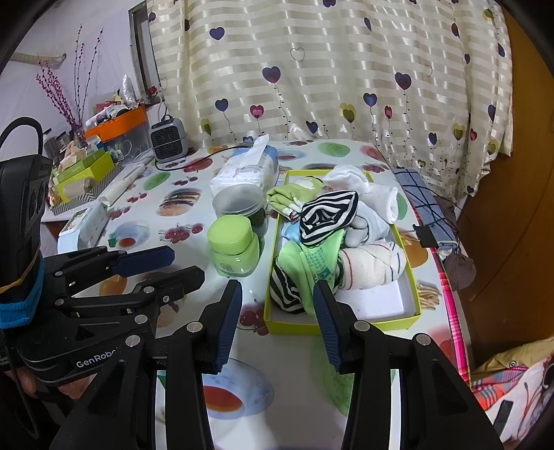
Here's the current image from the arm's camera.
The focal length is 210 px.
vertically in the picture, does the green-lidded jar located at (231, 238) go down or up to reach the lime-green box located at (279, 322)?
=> down
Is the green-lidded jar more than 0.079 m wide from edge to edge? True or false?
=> false
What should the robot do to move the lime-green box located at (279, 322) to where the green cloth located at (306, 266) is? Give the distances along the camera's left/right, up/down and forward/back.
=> right: 0.027 m, up: 0.046 m, forward: 0.031 m
